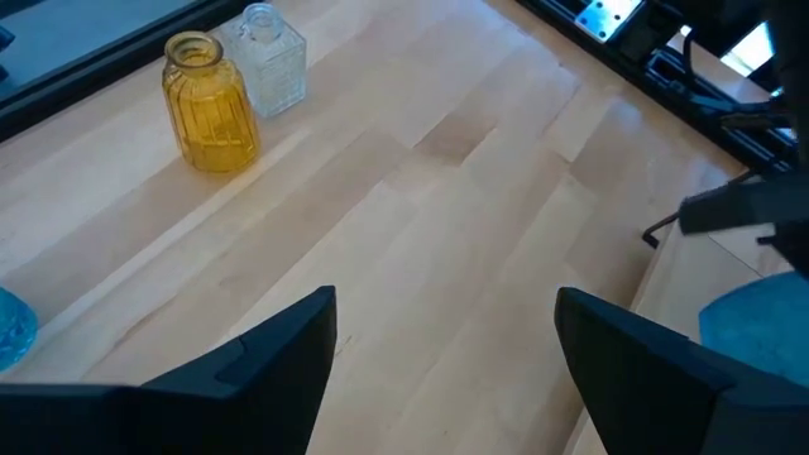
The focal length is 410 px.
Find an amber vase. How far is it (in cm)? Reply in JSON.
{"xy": [204, 84], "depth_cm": 28.6}
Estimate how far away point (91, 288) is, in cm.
30.0
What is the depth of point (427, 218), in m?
0.391
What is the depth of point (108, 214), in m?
0.324
